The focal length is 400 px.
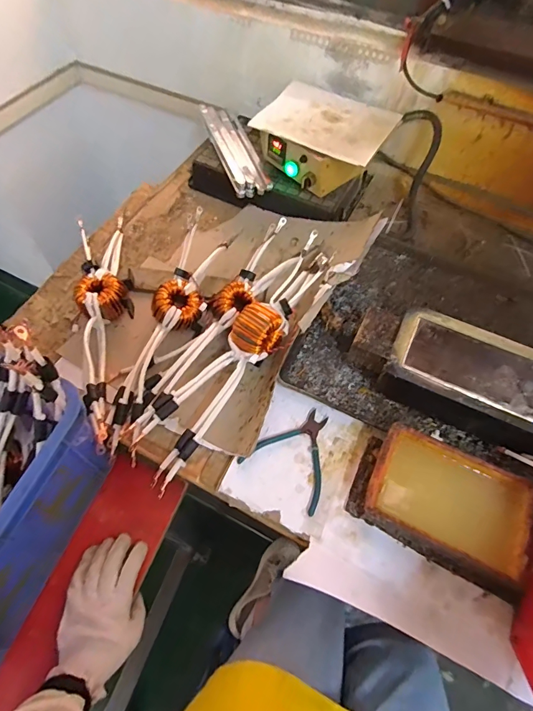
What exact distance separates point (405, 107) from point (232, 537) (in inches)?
45.17

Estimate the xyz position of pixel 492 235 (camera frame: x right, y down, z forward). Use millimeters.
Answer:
(504, -268, 884)

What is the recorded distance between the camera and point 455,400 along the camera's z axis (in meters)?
0.559

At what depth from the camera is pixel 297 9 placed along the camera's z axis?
2.815ft

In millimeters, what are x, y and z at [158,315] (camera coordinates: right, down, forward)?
(-186, -68, 685)

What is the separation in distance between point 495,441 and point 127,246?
2.481 ft

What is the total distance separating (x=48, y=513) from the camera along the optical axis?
0.532 m

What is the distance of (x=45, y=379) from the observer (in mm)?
458

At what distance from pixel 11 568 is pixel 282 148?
2.778 ft

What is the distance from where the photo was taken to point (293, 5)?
857mm

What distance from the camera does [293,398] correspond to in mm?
640

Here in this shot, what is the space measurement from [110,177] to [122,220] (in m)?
0.665

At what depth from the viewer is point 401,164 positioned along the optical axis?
0.941 metres

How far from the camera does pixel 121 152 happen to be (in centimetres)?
132.2

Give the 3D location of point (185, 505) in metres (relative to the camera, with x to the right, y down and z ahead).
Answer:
(-0.245, 0.455, 1.208)

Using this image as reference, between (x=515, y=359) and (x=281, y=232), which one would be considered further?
(x=281, y=232)

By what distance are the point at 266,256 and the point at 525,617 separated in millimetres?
699

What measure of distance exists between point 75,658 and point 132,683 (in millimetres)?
534

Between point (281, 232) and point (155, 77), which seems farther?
point (155, 77)

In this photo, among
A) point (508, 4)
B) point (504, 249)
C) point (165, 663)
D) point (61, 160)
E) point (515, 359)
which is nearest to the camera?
point (515, 359)

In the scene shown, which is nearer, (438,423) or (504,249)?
(438,423)

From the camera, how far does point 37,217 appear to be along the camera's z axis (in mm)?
1354

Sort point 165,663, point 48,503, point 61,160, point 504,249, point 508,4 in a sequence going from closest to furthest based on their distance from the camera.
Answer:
1. point 48,503
2. point 508,4
3. point 504,249
4. point 165,663
5. point 61,160
